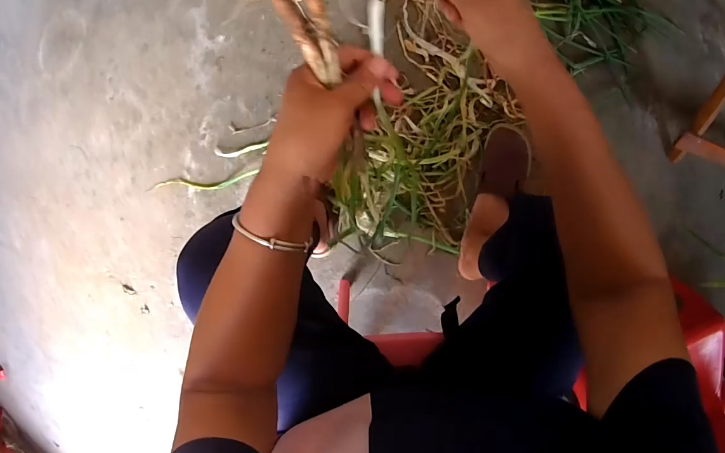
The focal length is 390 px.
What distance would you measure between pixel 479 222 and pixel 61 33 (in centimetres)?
121.4

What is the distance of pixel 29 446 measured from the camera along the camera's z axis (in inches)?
44.81

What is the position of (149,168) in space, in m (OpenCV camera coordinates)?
(-0.502, -0.143, 0.825)

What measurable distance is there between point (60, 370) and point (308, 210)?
4.449 feet

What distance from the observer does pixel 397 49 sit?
728 mm

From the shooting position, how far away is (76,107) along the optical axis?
2.662ft

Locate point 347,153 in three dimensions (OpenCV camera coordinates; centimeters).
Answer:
(-1.2, -6.6, 35.2)

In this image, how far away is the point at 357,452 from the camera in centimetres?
26.5

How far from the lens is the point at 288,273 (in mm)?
303

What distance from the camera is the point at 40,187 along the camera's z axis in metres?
0.88

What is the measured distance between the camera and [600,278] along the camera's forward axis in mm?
264

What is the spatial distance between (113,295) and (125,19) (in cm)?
76.8

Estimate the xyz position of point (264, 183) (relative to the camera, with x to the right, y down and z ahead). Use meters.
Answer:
(-0.070, -0.031, 0.274)

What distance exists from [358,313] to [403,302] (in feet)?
0.35

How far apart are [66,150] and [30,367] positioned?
0.94 meters

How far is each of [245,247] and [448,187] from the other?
1.887 feet

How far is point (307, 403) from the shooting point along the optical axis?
429 mm

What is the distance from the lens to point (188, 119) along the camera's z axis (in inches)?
31.66
